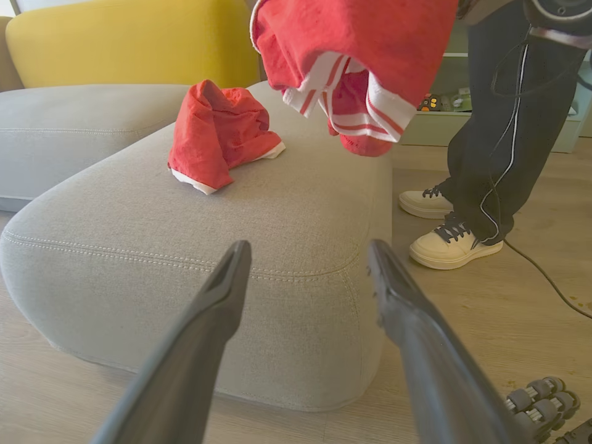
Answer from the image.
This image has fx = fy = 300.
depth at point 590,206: 96.8 cm
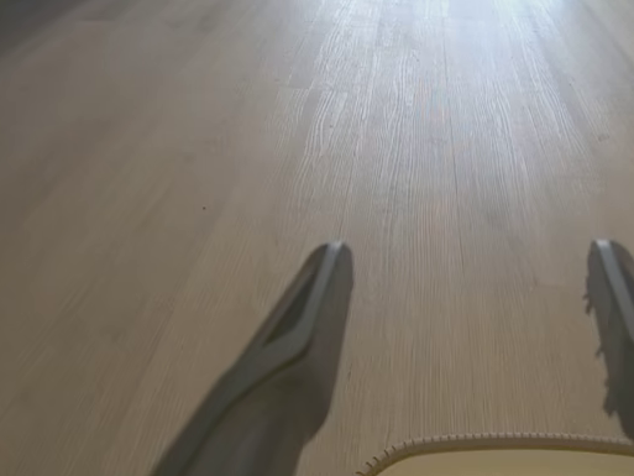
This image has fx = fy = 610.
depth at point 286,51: 145.6 cm
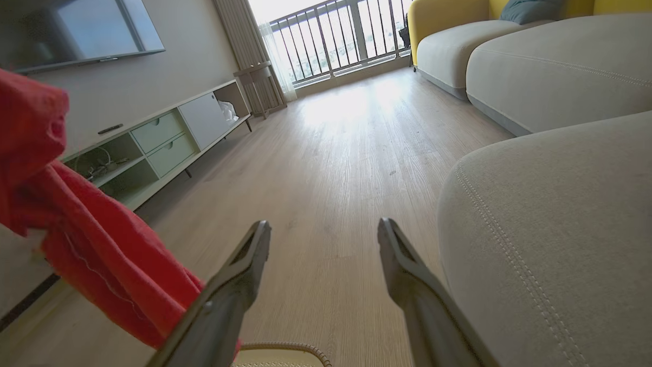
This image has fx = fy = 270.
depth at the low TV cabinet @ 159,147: 147.2 cm
